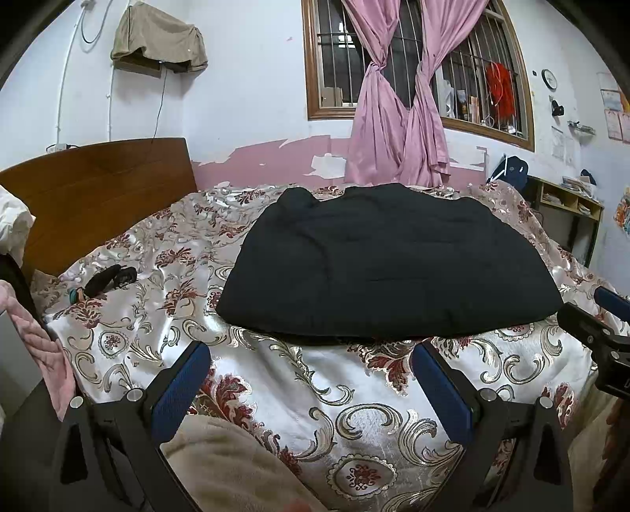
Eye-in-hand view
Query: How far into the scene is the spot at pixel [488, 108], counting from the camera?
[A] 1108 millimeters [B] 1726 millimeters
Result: [A]
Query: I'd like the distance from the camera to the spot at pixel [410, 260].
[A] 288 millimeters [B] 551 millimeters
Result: [A]
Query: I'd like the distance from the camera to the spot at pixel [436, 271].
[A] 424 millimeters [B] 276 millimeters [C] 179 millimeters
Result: [B]
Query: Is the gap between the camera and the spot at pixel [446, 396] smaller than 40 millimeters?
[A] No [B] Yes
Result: [A]
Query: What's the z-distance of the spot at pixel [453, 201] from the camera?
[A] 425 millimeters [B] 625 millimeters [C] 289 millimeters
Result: [A]
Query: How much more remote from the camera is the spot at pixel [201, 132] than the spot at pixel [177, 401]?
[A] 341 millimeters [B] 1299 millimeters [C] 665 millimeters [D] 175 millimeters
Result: [B]
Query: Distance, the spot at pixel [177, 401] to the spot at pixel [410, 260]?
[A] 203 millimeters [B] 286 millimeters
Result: [B]
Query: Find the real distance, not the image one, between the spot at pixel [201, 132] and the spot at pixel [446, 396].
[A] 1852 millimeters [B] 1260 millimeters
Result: [A]
